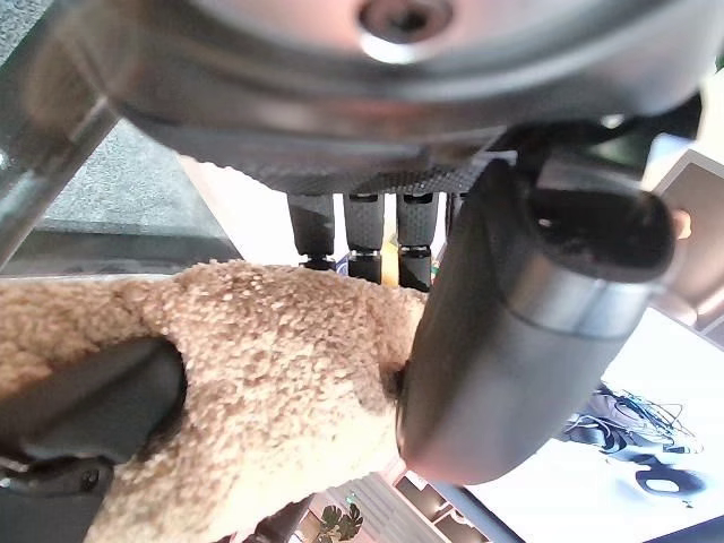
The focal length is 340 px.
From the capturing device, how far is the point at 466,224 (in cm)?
6.7

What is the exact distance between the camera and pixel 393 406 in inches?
4.03

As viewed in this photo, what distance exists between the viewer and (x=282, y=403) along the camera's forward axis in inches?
3.79

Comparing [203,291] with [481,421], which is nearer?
[481,421]

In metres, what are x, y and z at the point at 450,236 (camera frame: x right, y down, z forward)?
(0.015, -0.010, 0.073)

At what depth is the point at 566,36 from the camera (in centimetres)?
4.7

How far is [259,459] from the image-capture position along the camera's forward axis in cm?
9.4

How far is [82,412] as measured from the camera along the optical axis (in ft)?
0.251

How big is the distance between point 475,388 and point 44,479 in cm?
9.2

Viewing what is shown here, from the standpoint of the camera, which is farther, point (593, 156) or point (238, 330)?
point (238, 330)

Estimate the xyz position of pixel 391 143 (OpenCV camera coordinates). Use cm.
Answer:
(0.2, -2.7, 6.3)

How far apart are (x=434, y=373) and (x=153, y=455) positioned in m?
0.075

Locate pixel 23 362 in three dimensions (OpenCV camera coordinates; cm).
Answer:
(-8.8, 1.9, 8.3)

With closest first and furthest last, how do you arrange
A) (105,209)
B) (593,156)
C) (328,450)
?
(593,156) < (328,450) < (105,209)

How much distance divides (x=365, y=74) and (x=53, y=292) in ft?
0.350

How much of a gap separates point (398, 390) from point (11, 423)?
0.091 metres

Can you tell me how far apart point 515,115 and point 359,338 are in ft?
0.232

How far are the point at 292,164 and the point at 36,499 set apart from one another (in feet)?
0.287

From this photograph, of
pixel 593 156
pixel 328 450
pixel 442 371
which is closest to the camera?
pixel 593 156

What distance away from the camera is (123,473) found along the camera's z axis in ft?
0.278

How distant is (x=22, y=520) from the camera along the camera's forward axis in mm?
67

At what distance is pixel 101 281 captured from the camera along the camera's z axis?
0.314 feet

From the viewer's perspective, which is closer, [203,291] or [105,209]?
[203,291]
